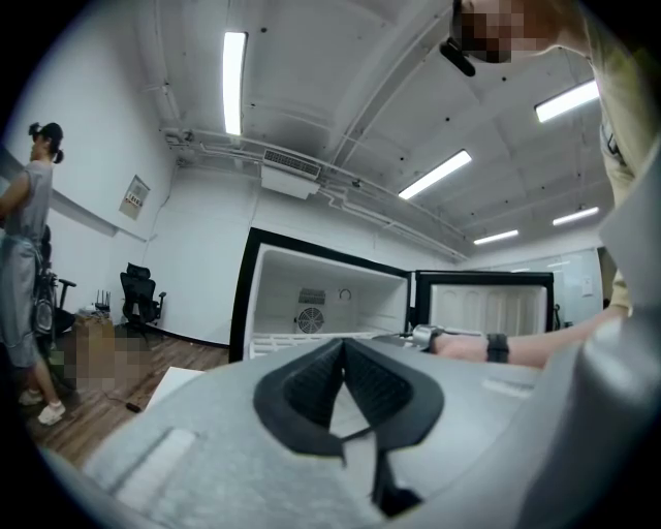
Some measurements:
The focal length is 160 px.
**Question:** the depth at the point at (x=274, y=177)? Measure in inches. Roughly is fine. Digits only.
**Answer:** 90

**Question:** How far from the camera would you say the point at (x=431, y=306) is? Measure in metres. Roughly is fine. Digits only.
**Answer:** 0.35

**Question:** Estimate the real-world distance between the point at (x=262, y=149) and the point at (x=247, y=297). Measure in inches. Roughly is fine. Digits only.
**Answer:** 119

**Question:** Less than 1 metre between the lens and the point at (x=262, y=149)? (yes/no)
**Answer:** No.

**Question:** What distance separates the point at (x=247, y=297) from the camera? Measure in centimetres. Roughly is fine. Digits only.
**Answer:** 22

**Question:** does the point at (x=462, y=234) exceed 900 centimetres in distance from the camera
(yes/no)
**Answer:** No.

